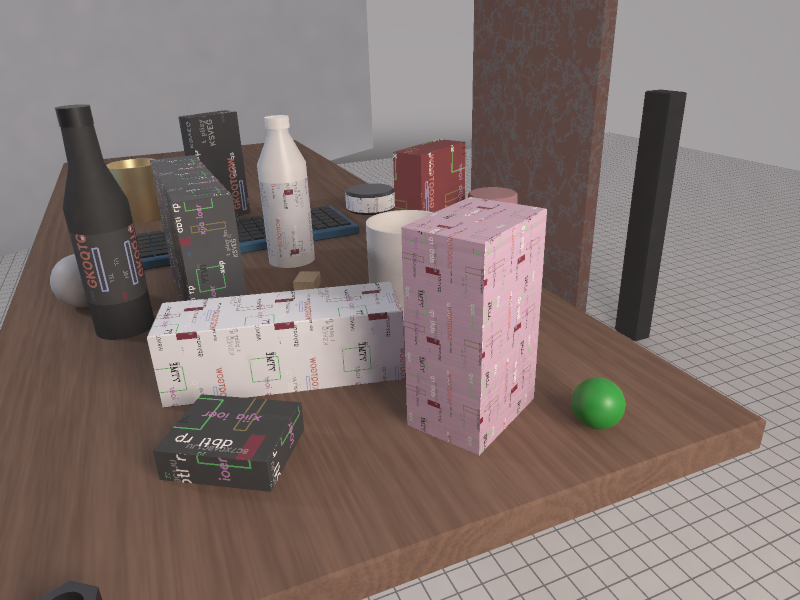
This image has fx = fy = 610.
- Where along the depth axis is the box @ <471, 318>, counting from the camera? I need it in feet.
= 1.3
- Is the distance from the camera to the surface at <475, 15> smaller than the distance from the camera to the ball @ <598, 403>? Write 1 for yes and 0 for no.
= 0
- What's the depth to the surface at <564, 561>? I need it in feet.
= 4.4
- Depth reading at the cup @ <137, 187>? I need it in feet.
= 3.3
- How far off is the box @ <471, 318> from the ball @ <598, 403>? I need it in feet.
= 0.4
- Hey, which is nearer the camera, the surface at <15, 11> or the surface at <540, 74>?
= surface at <540, 74>
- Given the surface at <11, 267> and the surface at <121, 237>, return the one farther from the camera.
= surface at <11, 267>
